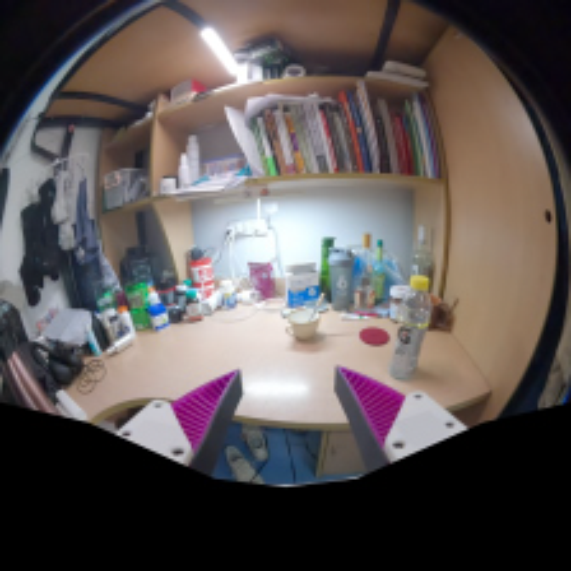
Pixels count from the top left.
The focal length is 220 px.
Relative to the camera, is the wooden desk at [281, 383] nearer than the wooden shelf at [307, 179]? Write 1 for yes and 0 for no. 1
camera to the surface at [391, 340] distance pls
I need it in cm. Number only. 59.8
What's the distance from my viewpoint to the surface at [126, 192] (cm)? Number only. 65.5
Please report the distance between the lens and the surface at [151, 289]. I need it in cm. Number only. 76.0
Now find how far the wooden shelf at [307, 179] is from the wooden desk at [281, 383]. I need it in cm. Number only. 55.4
